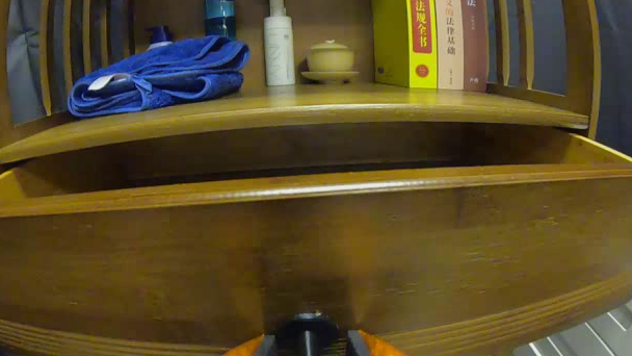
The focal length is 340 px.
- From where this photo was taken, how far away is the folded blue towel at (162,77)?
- 30.8 cm
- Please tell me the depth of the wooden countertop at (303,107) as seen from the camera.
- 23.5 cm
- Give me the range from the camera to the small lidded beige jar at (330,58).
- 51.4 cm
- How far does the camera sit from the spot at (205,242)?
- 11.9 cm
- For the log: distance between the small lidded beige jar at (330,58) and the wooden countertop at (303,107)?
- 32.4 cm
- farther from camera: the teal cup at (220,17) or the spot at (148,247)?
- the teal cup at (220,17)
